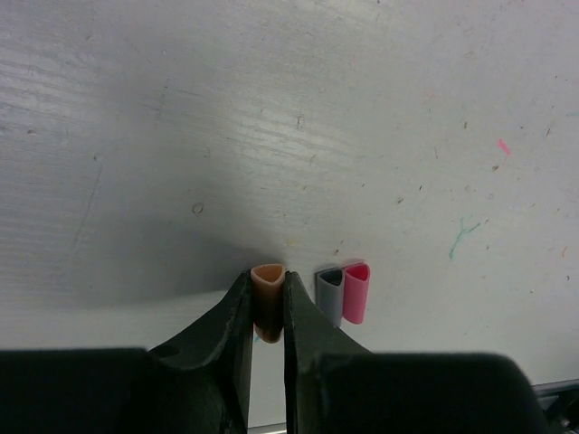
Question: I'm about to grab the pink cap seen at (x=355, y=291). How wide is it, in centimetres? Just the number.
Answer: 1.1

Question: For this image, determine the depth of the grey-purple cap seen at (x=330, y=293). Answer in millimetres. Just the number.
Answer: 159

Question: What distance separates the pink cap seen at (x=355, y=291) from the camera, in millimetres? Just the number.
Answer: 163

